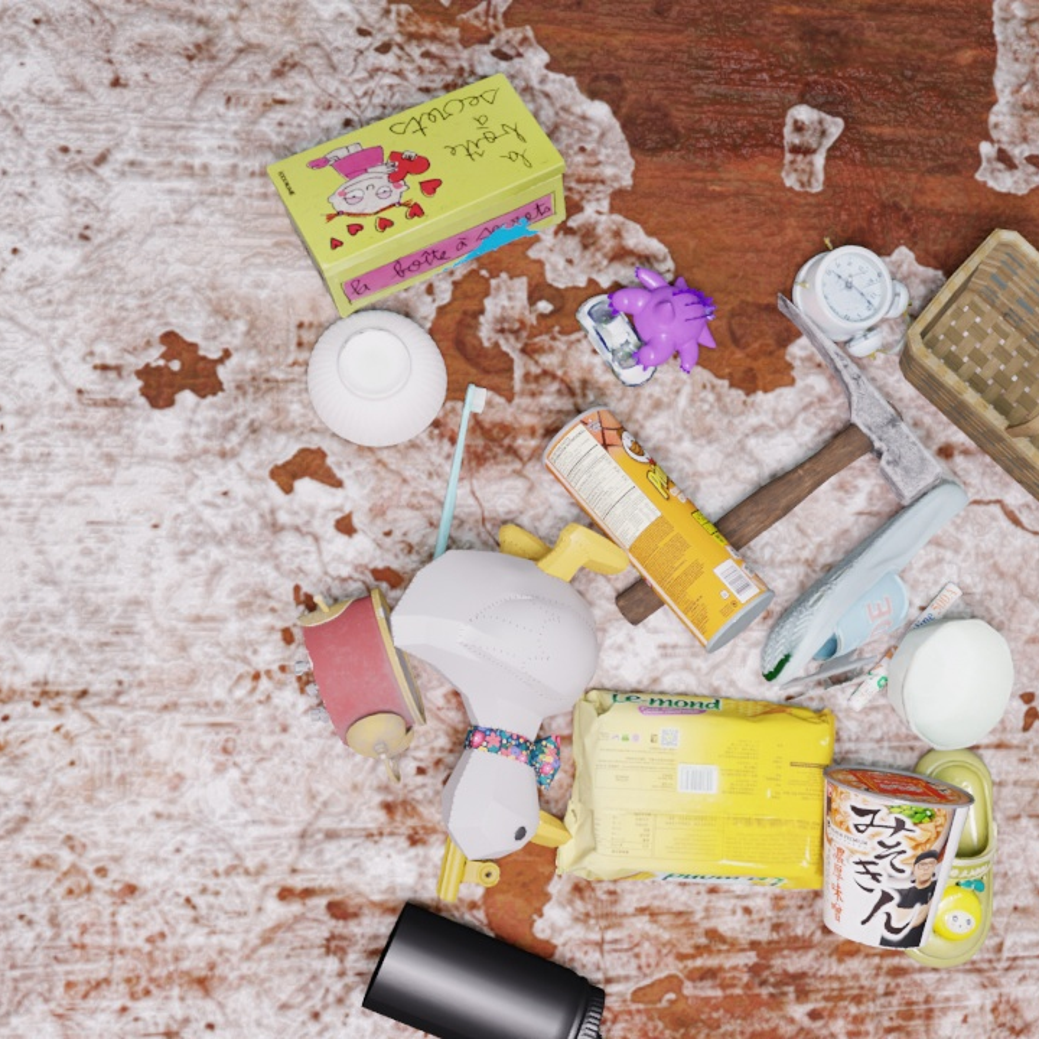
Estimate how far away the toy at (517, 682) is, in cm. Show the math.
Edges: (588, 528), (468, 860)
True span: about 27.8 cm
Span in the image = sqrt((588 - 468)^2 + (860 - 528)^2) = 353 px
Focal length: about 1320 px
Depth = focal length * true span / span in the image = 1320 * 27.8 / 353 = 104.0 cm
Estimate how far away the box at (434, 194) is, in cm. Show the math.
Edges: (302, 241), (548, 136)
True span: about 22.5 cm
Span in the image = sqrt((548 - 302)^2 + (241 - 136)^2) = 267 px
Depth = focal length * true span / span in the image = 1320 * 22.5 / 267 = 111.2 cm
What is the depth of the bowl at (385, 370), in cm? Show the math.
Edges: (307, 378), (447, 378)
True span: about 11.8 cm
Span in the image = 447 - 307 = 140 px
Depth = focal length * true span / span in the image = 1320 * 11.8 / 140 = 111.3 cm
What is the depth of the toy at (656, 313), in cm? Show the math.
Edges: (612, 306), (714, 306)
True span: about 9.0 cm
Span in the image = 714 - 612 = 102 px
Depth = focal length * true span / span in the image = 1320 * 9.0 / 102 = 116.5 cm
